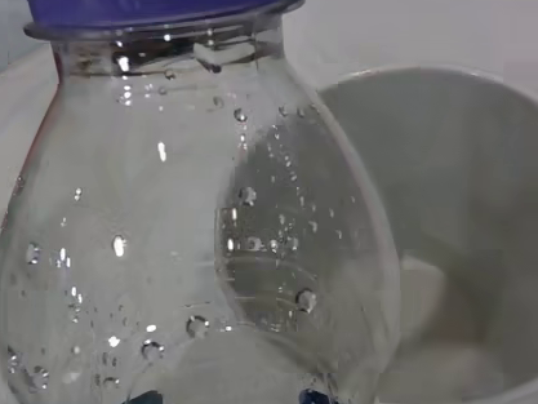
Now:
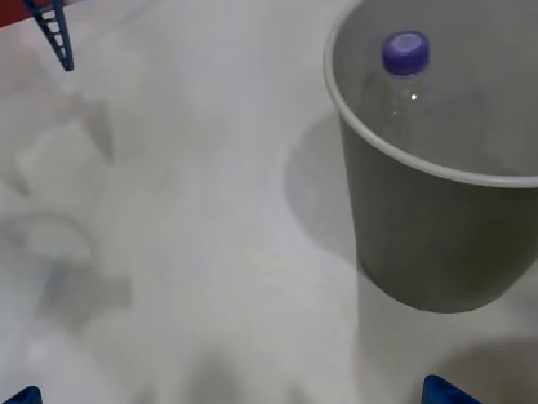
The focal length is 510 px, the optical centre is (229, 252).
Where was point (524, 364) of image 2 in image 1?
out of view
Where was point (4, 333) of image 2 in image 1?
out of view
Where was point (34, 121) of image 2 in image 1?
out of view
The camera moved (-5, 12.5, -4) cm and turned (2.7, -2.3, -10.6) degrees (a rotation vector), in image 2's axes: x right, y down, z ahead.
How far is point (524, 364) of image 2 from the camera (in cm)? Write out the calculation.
Same point in image 1: out of view, so can't triangulate
Depth: about 43.1 cm
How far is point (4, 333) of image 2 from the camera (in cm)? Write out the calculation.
Same point in image 1: out of view, so can't triangulate
Depth: about 53.8 cm
